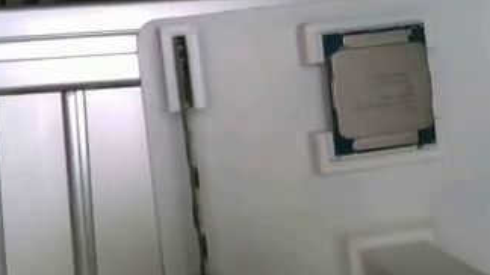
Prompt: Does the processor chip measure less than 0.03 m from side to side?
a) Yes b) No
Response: b) No

